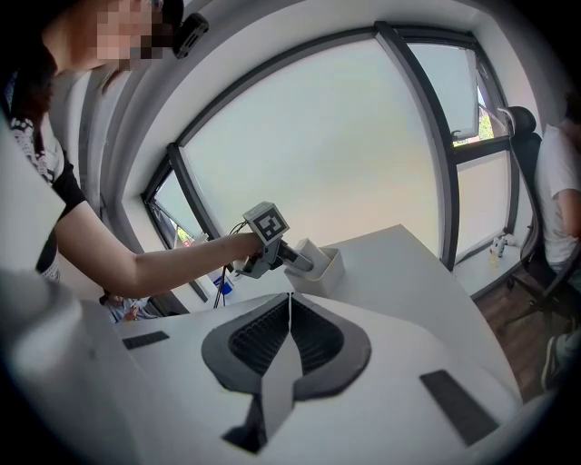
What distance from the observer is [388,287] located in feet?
0.812

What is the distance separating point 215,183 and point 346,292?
1044mm

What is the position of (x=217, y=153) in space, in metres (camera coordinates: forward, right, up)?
(0.816, -0.512, 0.531)

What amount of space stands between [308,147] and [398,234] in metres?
0.621

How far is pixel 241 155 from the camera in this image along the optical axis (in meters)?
0.787

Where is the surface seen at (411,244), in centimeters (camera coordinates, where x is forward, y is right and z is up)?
(31.2, 33.8, -4.1)

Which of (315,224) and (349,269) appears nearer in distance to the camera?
(349,269)

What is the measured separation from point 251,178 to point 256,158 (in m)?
0.131

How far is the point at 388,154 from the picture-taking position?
59.8 cm

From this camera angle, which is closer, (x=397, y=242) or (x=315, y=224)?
(x=397, y=242)

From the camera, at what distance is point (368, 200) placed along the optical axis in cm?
72.4

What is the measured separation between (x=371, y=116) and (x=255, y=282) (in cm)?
97.3

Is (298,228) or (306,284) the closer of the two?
(306,284)

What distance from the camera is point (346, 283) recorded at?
0.313 m

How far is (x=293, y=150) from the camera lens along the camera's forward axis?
712mm

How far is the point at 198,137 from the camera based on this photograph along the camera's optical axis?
2.596ft

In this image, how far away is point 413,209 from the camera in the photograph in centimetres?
66.8

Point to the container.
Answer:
(326, 266)
